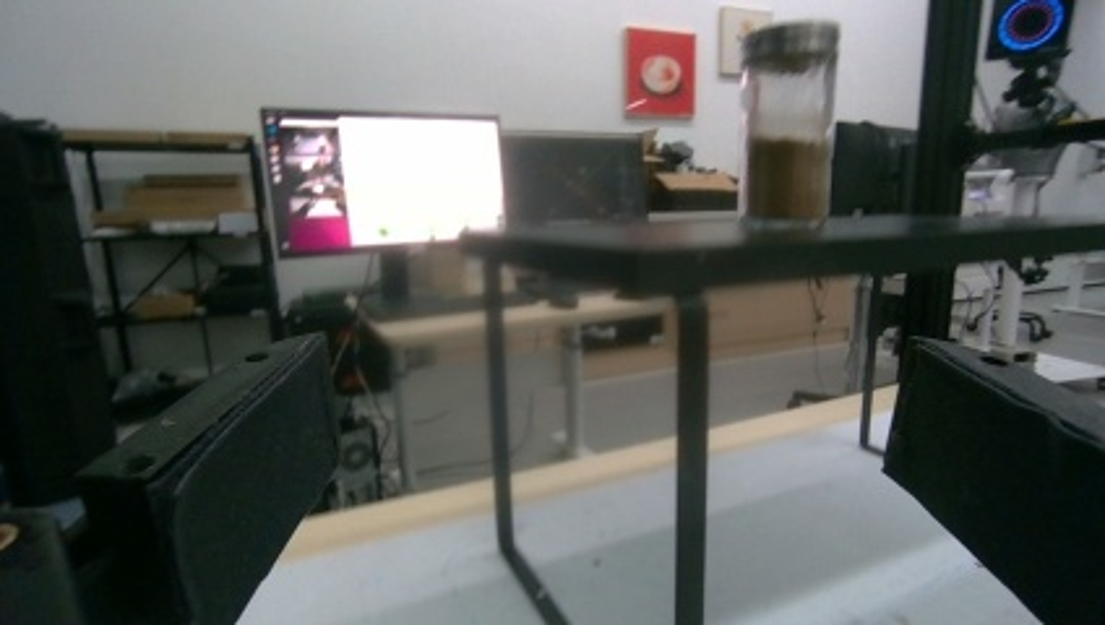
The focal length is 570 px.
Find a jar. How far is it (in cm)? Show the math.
Pixel: (788, 123)
Edges: (745, 120), (833, 124)
Apparent size = √((833 - 745)² + (124 - 120)²) = 88 px
Real size ≈ 4.5 cm
Depth = focal length × real size / apparent size = 570 × 4.5 / 88 = 29.1 cm
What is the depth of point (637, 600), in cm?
33.3
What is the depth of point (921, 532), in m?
0.390
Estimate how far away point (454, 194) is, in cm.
154.0
